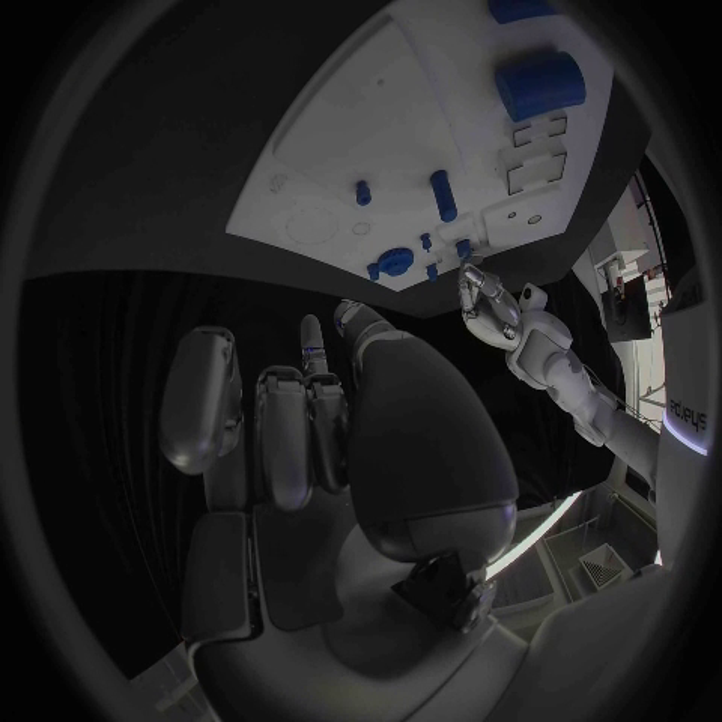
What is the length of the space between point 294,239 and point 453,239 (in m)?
0.231

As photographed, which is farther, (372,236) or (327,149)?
(372,236)

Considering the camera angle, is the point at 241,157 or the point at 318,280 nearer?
the point at 241,157

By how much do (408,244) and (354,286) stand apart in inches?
6.42

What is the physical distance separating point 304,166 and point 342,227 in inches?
4.20

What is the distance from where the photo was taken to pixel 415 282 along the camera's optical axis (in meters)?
0.439

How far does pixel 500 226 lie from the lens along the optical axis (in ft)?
0.753

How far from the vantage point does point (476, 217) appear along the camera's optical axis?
0.223 metres

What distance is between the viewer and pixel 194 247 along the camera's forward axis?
18.9 cm

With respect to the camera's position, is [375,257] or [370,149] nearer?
[370,149]

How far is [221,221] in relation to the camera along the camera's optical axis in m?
0.173

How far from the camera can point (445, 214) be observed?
14.6 cm

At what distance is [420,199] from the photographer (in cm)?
17.7

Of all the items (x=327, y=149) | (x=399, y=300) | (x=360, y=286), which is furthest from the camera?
(x=399, y=300)

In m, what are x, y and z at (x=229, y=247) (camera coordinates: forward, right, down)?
(0.214, -0.163, -0.117)

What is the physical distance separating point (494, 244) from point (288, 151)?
34.0cm

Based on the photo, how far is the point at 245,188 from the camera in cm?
14.2

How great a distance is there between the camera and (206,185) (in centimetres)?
12.7

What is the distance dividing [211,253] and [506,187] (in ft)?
1.167

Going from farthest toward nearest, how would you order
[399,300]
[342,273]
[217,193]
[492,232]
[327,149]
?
[399,300] → [342,273] → [492,232] → [217,193] → [327,149]

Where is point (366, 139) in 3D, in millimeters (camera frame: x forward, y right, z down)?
(112, 7, -128)

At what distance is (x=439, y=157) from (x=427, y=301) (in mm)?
517

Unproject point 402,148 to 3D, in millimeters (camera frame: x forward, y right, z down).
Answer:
(121, 36, -132)
